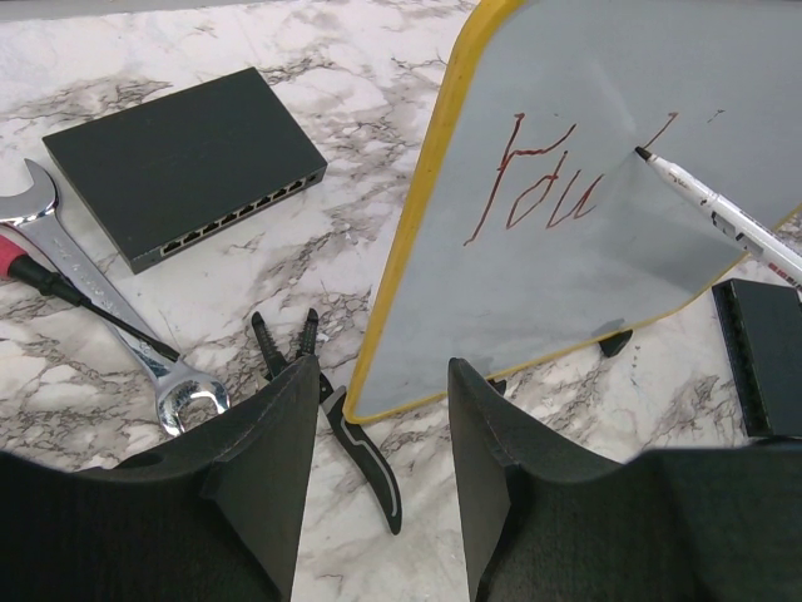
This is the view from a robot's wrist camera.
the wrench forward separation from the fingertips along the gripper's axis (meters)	0.164
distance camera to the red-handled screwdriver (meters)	0.289
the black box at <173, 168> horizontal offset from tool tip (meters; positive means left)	+0.152
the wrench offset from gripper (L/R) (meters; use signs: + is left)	+0.232
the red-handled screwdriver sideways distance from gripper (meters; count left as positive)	+0.224
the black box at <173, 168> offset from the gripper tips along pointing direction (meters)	0.207
